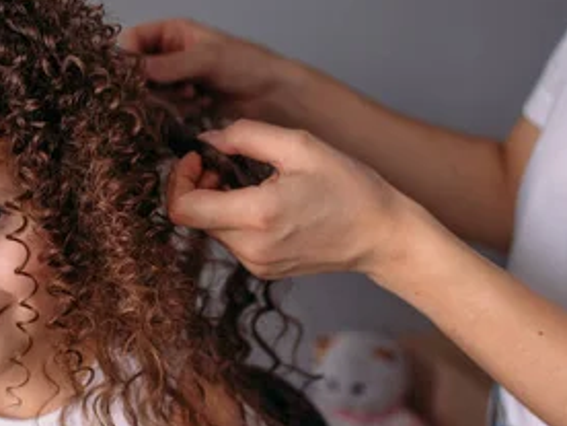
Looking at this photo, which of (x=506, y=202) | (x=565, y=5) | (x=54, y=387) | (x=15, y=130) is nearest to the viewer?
(x=15, y=130)

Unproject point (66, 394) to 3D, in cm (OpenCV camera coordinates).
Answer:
(-18, 15, 89)

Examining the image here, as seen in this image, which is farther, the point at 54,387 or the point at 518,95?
the point at 518,95

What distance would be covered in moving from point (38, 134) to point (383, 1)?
2.87 ft

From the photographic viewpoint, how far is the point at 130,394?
0.85 m

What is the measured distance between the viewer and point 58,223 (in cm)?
77

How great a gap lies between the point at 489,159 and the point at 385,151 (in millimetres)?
102

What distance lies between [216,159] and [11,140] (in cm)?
16

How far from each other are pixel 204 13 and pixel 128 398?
25.0 inches

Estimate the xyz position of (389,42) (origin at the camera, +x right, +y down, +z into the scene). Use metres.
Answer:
(0.15, -0.24, 1.55)

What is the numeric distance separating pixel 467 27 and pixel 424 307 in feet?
3.17

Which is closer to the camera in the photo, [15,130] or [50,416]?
[15,130]

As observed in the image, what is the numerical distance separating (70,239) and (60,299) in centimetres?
5

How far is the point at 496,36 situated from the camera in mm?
1662

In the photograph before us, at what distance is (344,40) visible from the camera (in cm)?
150

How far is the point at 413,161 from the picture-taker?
1.05m

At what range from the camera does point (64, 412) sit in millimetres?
868

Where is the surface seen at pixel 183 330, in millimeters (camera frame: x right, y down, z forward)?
(-79, 93, 848)

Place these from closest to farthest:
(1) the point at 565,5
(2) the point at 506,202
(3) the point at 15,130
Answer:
(3) the point at 15,130, (2) the point at 506,202, (1) the point at 565,5

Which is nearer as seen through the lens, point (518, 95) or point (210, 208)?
point (210, 208)

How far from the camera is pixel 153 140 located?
0.81 metres

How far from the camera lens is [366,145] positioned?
41.3 inches

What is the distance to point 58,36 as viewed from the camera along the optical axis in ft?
2.47
